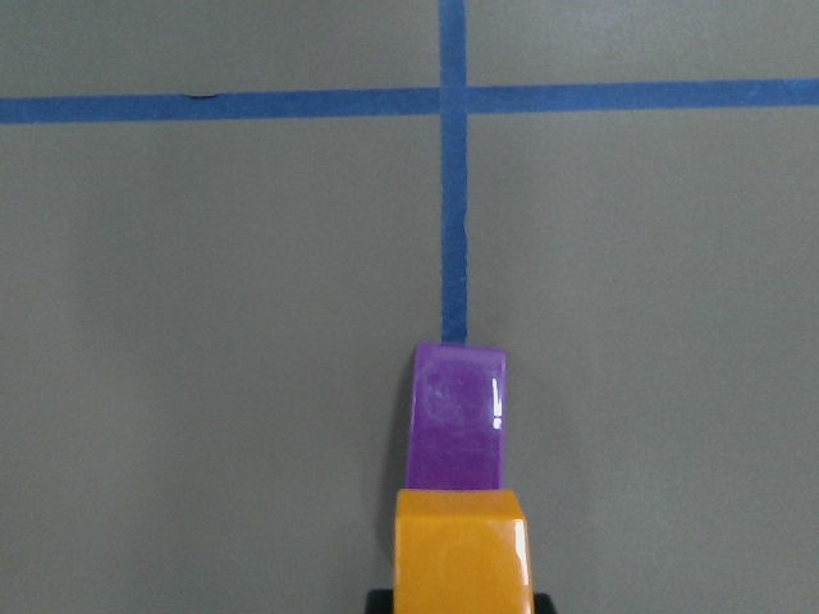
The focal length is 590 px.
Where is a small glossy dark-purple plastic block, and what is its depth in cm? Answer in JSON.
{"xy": [458, 416], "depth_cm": 19.5}
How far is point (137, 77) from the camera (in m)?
0.228
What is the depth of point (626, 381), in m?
0.222
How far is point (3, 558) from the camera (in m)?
0.235
